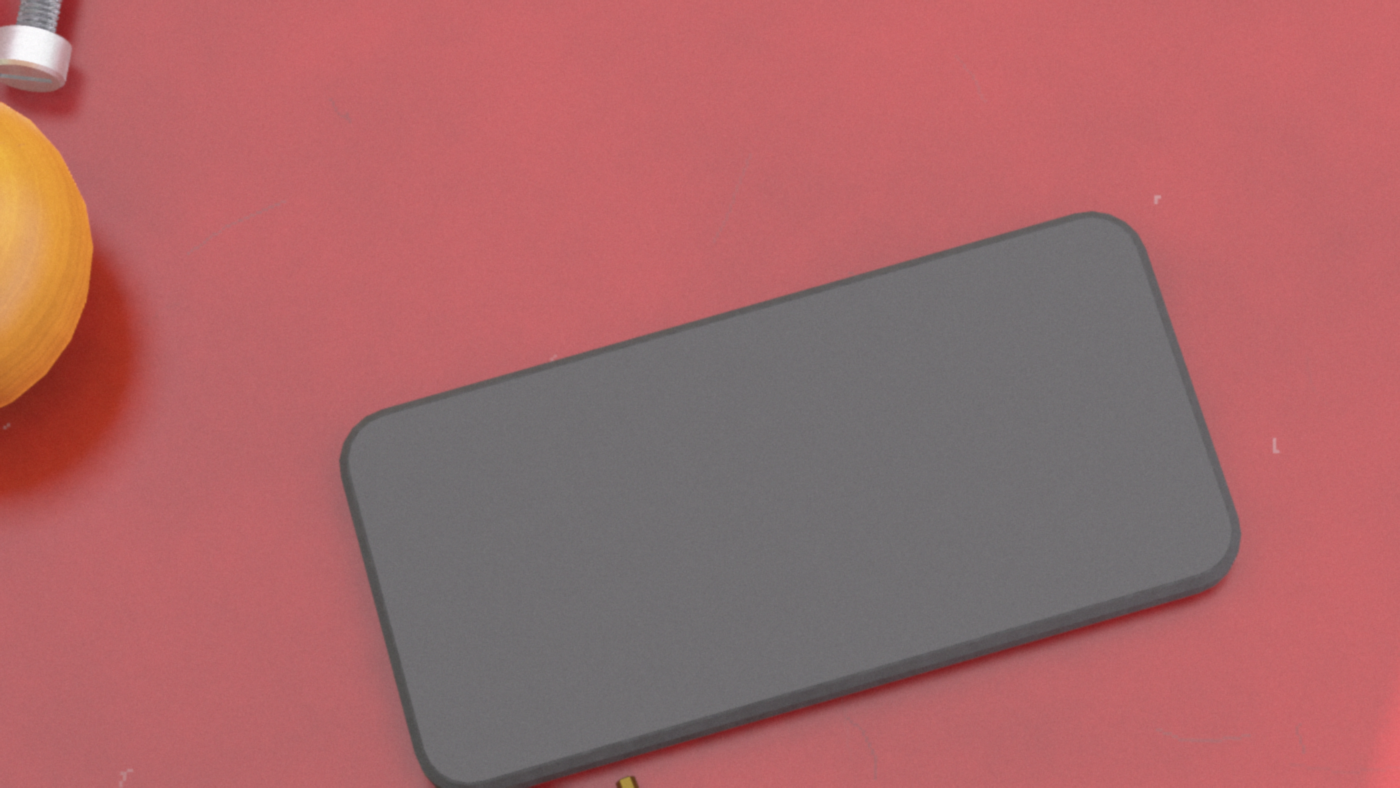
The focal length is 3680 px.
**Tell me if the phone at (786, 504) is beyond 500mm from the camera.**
Yes

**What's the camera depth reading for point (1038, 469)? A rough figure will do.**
683mm

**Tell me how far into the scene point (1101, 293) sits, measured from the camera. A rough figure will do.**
693mm

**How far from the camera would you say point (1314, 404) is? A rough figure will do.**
693mm

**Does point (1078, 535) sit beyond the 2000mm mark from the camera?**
No

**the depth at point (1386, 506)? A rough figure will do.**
687mm

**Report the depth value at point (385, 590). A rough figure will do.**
680mm

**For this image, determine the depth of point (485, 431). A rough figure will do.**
689mm

